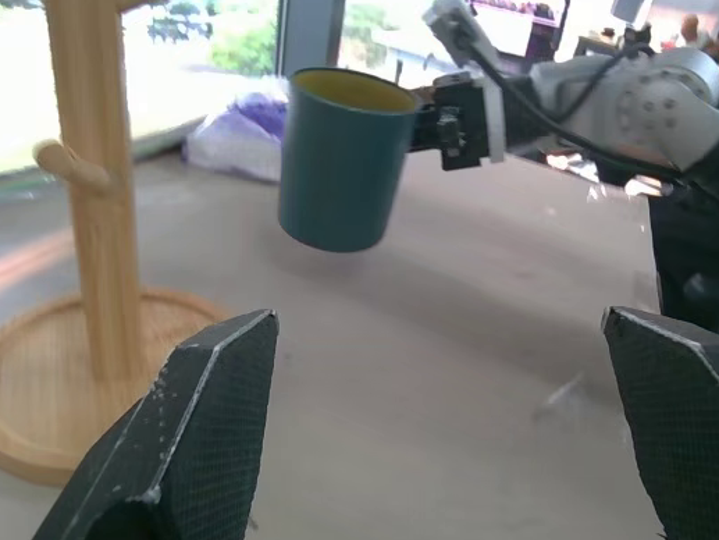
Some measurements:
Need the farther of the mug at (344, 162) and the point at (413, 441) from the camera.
The mug at (344, 162).
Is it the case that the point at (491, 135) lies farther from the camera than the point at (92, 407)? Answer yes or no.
Yes.
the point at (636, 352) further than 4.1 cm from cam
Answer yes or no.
Yes.
